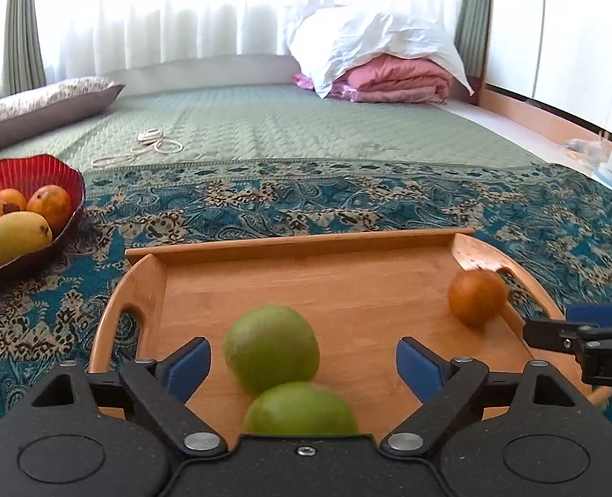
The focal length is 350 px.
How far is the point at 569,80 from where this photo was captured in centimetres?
93.3

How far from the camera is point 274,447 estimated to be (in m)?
0.059

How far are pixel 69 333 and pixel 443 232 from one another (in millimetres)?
392

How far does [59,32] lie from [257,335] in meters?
1.770

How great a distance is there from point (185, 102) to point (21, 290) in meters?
1.031

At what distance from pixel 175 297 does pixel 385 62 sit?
1262 millimetres

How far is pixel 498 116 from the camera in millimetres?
1359

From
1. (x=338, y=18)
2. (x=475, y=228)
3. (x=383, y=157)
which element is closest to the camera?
(x=475, y=228)

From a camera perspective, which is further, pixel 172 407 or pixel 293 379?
pixel 293 379

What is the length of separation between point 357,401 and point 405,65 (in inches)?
52.46

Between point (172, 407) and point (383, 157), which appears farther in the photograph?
point (383, 157)

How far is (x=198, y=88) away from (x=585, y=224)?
153.8 cm

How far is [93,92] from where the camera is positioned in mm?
962

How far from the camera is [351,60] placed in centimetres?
117.4

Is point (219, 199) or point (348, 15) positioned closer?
point (219, 199)

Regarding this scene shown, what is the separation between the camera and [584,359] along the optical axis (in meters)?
0.124

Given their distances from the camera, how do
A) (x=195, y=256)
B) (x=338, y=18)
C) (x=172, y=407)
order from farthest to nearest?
(x=338, y=18)
(x=195, y=256)
(x=172, y=407)

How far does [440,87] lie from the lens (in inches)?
50.65

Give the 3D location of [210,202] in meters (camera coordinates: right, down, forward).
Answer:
(-0.126, -0.061, 0.446)

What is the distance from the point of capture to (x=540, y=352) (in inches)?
9.33

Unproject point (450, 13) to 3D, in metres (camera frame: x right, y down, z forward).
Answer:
(0.757, -1.243, 1.397)

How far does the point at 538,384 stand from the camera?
78mm

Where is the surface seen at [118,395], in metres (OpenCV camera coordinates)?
(-0.055, 0.043, 0.084)
